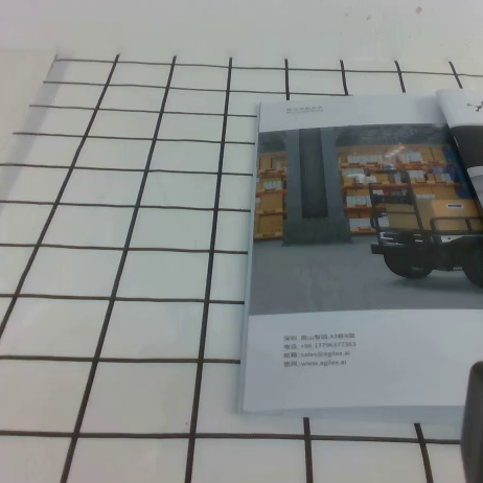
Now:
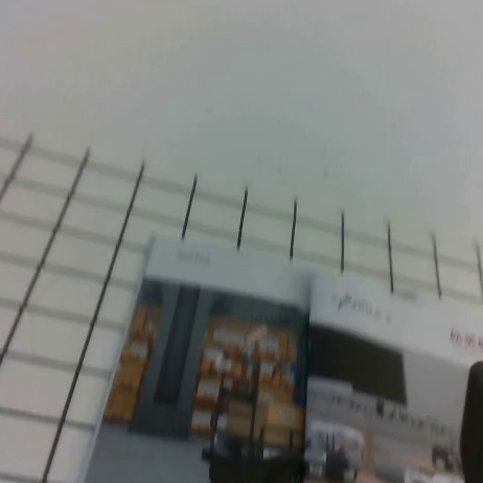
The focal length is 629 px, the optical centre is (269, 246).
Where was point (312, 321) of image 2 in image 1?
[451, 126]
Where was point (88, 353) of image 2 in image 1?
[222, 194]
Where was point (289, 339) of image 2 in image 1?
[431, 149]
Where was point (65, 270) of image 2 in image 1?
[179, 140]
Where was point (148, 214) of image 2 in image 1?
[248, 91]
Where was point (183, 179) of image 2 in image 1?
[274, 64]
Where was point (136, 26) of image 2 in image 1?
out of view
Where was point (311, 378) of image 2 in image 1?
[470, 170]
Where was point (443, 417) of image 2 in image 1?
out of view
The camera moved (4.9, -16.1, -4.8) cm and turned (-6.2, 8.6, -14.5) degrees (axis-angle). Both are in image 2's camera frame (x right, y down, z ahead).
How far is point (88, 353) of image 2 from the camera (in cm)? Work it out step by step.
In image 1: (222, 194)
Lens distortion: small
Without the rotation = (222, 194) rotated by (6.2, -8.6, 14.5) degrees = (149, 101)
Parallax in y = 101 - 353 = -252 px
Pixels from centre = 101 - 246 = -145 px
Depth = (focal length × move down - pixels from centre × move ahead) / parallax = (629 × (-16.1) - (-145) × (-4.8)) / (-252) = (-10126.9 - 696) / (-252) = -10822.9 / (-252) = 42.9 cm
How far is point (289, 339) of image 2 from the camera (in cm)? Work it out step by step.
In image 1: (431, 149)
Lens distortion: small
Without the rotation = (431, 149) rotated by (6.2, -8.6, 14.5) degrees = (364, 114)
Parallax in y = 114 - 339 = -225 px
Pixels from centre = 114 - 246 = -132 px
Depth = (focal length × move down - pixels from centre × move ahead) / parallax = (629 × (-16.1) - (-132) × (-4.8)) / (-225) = (-10126.9 - 633.6) / (-225) = -10760.5 / (-225) = 47.8 cm
